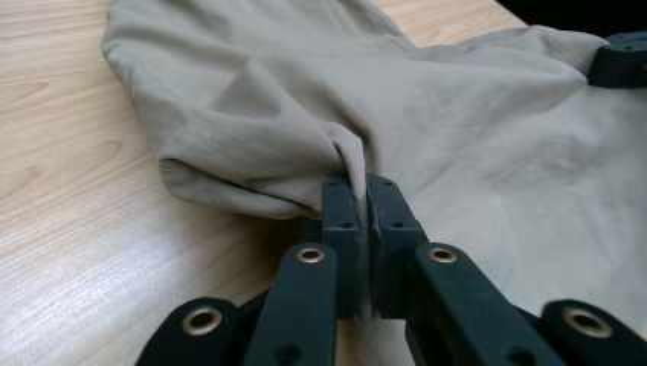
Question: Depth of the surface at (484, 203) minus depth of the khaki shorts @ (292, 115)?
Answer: It's 3.5 centimetres farther away.

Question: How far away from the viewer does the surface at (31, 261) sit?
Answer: 15.8 centimetres or so.

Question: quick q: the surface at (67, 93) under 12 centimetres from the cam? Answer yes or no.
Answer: no

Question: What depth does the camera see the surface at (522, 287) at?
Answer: Its depth is about 11.6 centimetres.

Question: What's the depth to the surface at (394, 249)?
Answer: That's 7.8 centimetres.

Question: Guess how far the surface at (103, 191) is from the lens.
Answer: 18.4 centimetres or so.

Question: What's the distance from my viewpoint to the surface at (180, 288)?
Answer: Its depth is about 16.8 centimetres.

